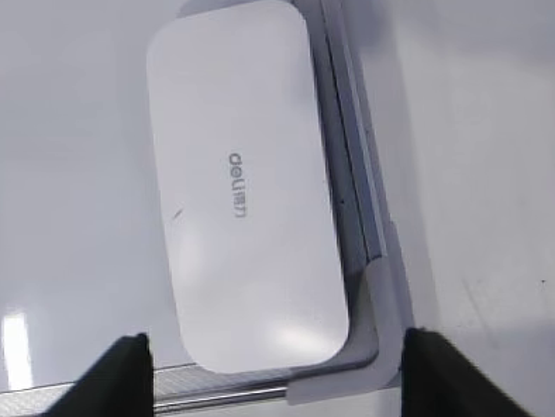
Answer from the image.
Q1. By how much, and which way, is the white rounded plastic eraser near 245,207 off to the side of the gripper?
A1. Probably 0.3 inches to the left.

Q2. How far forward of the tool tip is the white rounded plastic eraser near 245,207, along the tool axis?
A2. 4.8 inches or so.

